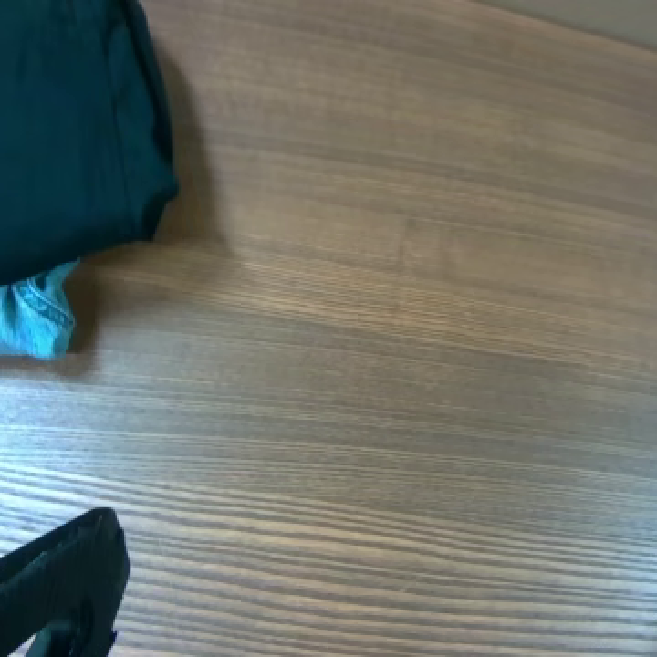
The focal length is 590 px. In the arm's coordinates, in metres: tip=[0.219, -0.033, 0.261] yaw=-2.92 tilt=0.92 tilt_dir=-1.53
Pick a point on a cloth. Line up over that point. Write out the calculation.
Cloth: at (11, 320)
Spot straight below the gripper: (304, 590)
Offset right in the picture ≈ -0.173 m
Offset up in the picture ≈ 0.131 m
Picture right, in the arm's axes = (cos(yaw), sin(yaw)) = (cos(-2.92), sin(-2.92)) = (-0.976, -0.220)
Picture up, in the arm's axes = (-sin(yaw), cos(yaw)) = (0.220, -0.976)
Move = offset right · picture right + offset up · picture up = -0.173 · (-0.976, -0.220) + 0.131 · (0.220, -0.976) = (0.198, -0.090) m
New position = tip + move = (0.219, -0.033) + (0.198, -0.090) = (0.417, -0.123) m
Length of the move = √(0.198² + (-0.090)²) = 0.217 m
Already lined up (within 0.02 m)? 0.217 ≥ 0.02, so no
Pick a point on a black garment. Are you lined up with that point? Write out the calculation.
Black garment: at (4, 135)
Spot straight below the gripper: (304, 590)
Offset right in the picture ≈ -0.189 m
Offset up in the picture ≈ 0.225 m
Picture right, in the arm's axes = (cos(yaw), sin(yaw)) = (cos(-2.92), sin(-2.92)) = (-0.976, -0.220)
Picture up, in the arm's axes = (-sin(yaw), cos(yaw)) = (0.220, -0.976)
Move = offset right · picture right + offset up · picture up = -0.189 · (-0.976, -0.220) + 0.225 · (0.220, -0.976) = (0.234, -0.178) m
New position = tip + move = (0.219, -0.033) + (0.234, -0.178) = (0.453, -0.211) m
Length of the move = √(0.234² + (-0.178)²) = 0.294 m
Lined up (within 0.02 m)? 0.294 ≥ 0.02, so no
